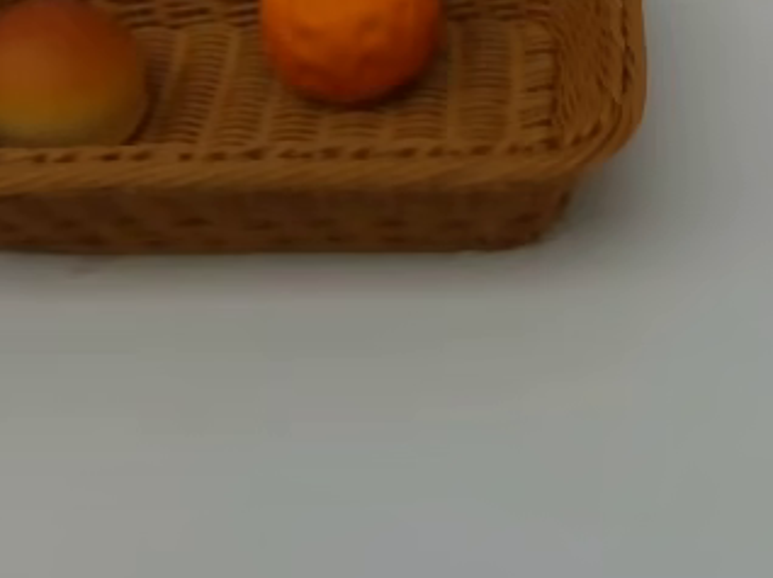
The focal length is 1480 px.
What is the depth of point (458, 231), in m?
0.54
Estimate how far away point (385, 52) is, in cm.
56.9
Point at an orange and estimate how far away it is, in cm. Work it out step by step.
Location: (353, 6)
Opposite edges: (261, 13), (438, 13)
Apparent span = 438 - 261 = 177 px
Physical span ≈ 6.9 cm
Distance = focal length × physical span / apparent span = 1480 × 6.9 / 177 = 57.7 cm
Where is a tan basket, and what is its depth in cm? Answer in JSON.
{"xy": [472, 161], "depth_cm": 48.9}
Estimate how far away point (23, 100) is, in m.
0.54
